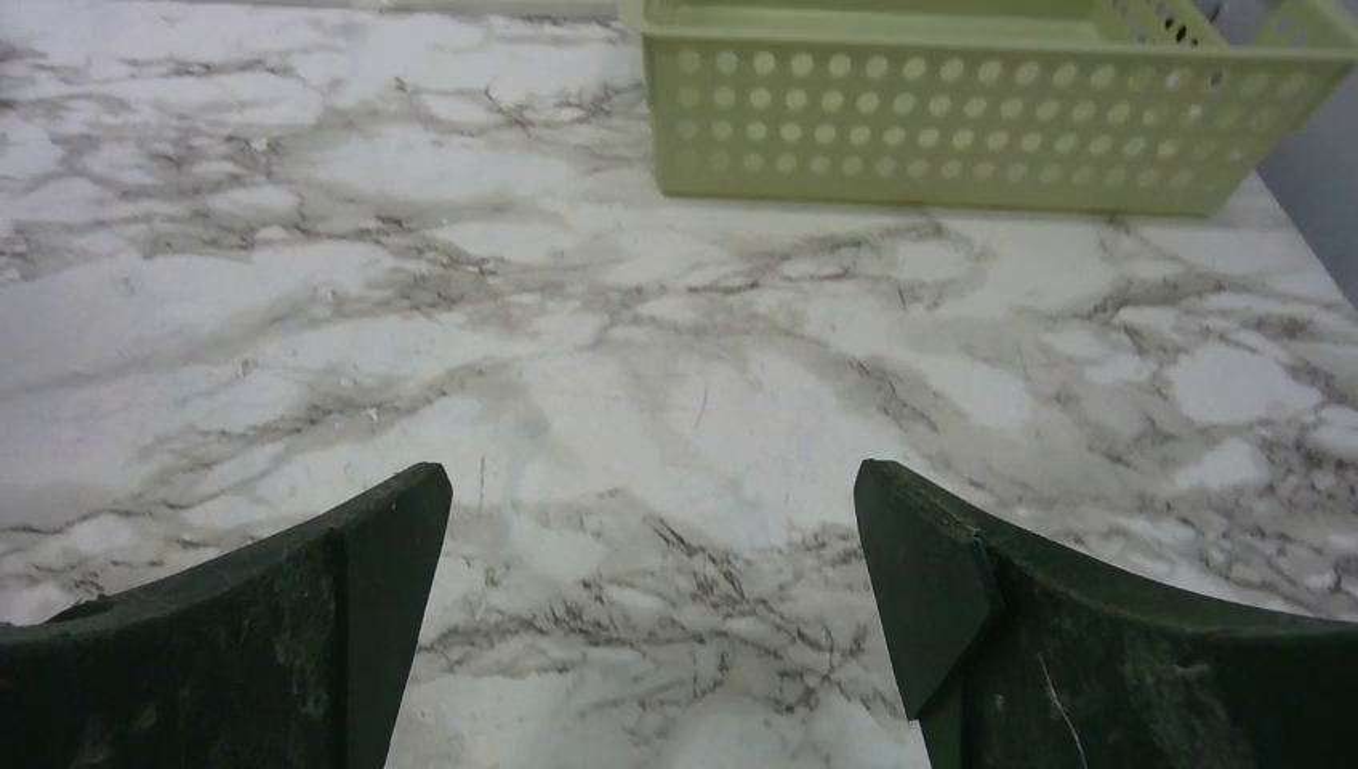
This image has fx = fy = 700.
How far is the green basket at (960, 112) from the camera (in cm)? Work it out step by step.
True size ≈ 27.0 cm
Opposite edges: (649, 108), (1317, 108)
Size in pixels = 1317 - 649 = 668 px
Distance = focal length * true size / size in pixels = 700 * 27.0 / 668 = 28.3 cm
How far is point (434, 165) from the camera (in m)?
0.343
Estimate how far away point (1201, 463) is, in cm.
24.9
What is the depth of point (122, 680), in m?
0.061
